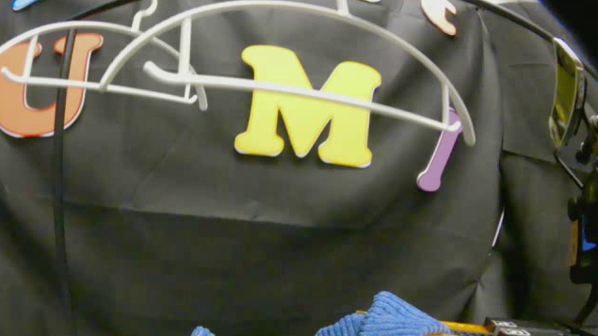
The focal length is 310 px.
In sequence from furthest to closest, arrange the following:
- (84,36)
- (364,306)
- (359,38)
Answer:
(364,306), (359,38), (84,36)

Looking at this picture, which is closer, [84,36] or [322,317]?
[84,36]

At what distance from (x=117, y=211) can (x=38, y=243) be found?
0.799 feet

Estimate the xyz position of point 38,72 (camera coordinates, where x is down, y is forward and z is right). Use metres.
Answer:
(-0.280, 0.442, -0.514)

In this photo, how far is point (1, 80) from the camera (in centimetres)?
39.8

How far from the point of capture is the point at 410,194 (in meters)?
0.723

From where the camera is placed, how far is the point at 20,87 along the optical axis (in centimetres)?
42.1

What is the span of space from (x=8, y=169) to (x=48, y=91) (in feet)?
0.720

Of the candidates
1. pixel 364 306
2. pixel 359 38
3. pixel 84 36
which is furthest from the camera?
pixel 364 306

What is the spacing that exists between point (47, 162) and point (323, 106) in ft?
1.905

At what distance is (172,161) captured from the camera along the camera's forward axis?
0.533m

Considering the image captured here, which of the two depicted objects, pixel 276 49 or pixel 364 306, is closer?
pixel 276 49

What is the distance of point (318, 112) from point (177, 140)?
28.0 cm

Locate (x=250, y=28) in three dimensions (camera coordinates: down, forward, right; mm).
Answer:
(-340, 578, -70)

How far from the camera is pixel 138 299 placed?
0.544 metres

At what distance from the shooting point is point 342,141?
0.620 metres

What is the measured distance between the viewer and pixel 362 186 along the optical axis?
658 millimetres

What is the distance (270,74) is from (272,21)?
16.5 cm

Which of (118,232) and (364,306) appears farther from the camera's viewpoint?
(364,306)

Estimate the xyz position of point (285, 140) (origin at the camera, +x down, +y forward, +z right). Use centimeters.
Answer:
(-6.1, 59.4, -2.4)

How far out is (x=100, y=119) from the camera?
0.483 m

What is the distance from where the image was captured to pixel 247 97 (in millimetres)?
568

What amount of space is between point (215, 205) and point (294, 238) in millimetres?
191
